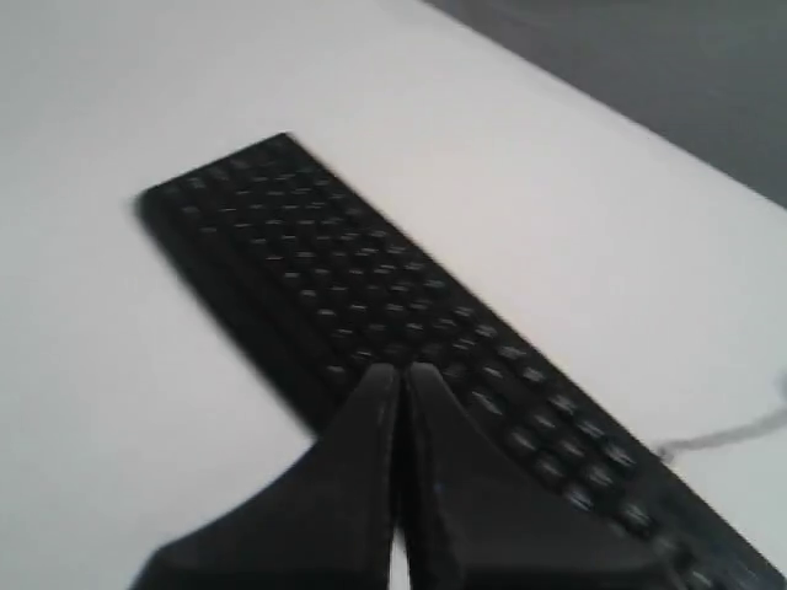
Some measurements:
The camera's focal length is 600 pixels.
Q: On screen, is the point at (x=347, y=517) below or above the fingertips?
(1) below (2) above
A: 1
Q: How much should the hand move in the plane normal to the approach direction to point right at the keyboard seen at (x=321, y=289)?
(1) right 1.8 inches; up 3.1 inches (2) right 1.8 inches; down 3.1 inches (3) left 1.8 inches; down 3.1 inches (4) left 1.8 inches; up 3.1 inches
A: 3
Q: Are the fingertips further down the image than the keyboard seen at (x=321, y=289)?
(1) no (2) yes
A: 2
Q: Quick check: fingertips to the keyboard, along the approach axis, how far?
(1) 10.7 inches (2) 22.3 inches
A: 1
